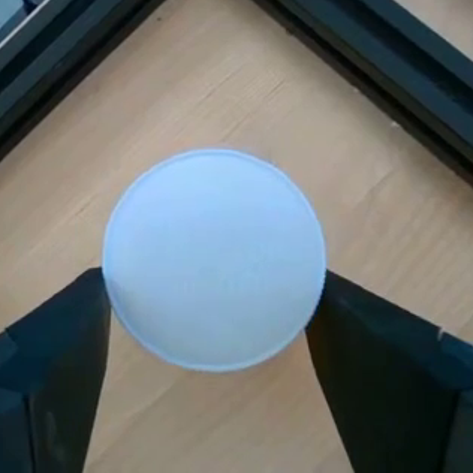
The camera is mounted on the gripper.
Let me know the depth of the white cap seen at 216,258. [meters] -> approx. 0.094 m
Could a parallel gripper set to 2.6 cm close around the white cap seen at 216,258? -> nope
